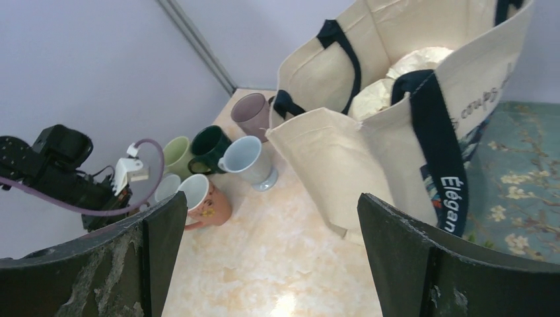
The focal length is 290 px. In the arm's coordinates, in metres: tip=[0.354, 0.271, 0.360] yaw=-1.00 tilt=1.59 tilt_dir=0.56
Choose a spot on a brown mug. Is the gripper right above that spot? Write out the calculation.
Brown mug: at (209, 207)
Spot straight below the gripper: below the picture
Offset right in the picture ≈ -0.259 m
Offset up in the picture ≈ 0.208 m
Picture right, in the arm's axes = (cos(yaw), sin(yaw)) = (cos(-1.00), sin(-1.00)) = (0.540, -0.841)
Picture up, in the arm's axes = (-sin(yaw), cos(yaw)) = (0.841, 0.540)
Move = offset right × picture right + offset up × picture up = -0.259 × (0.540, -0.841) + 0.208 × (0.841, 0.540) = (0.035, 0.330) m
New position = tip + move = (0.354, 0.271) + (0.035, 0.330) = (0.389, 0.601) m
Length of the move = √(0.035² + 0.330²) = 0.332 m
Lined up (within 0.02 m)? 0.332 ≥ 0.02, so no
